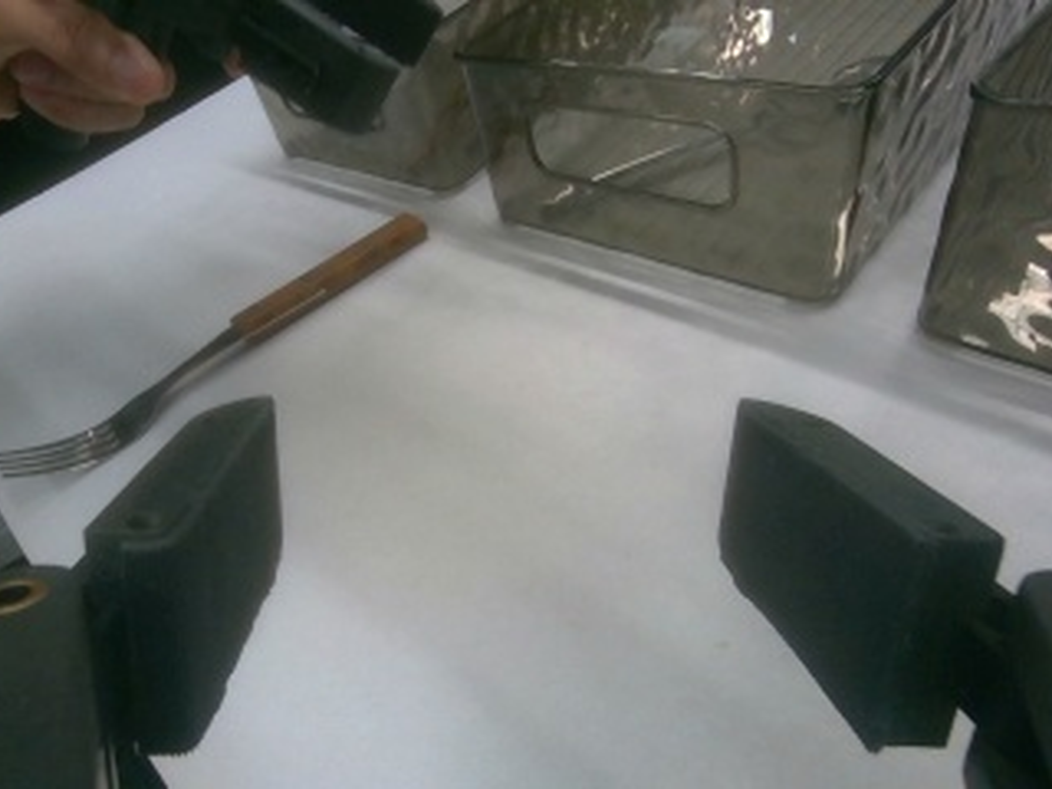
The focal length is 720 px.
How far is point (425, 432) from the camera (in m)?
0.247
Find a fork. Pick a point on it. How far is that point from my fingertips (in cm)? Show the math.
Where the fingertips would meet: pixel (492, 436), depth ≈ 11.2 cm
Fork: pixel (87, 448), depth ≈ 28.3 cm
Forward = object depth − fingertip depth = 28.3 − 11.2 = 17.1 cm
Right of the fingertips ≈ -14.7 cm
Down from the fingertips ≈ 1.5 cm
Straight-line distance = √(forward² + right² + down²) = √(17.1² + (-14.7)² + 1.5²) = 22.6 cm
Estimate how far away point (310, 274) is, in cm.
31.5
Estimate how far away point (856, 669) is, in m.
0.075
